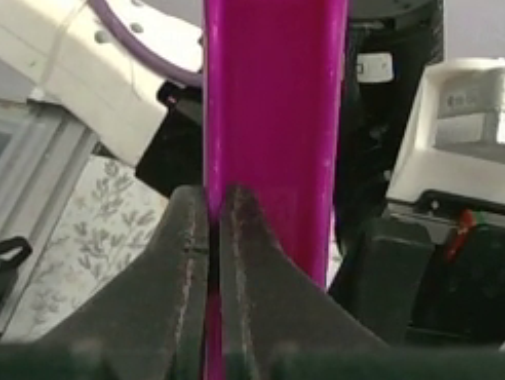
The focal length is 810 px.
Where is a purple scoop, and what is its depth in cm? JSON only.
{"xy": [274, 64], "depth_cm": 12.7}
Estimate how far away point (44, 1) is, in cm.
38.2
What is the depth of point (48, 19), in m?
0.38
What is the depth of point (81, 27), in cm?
38.0
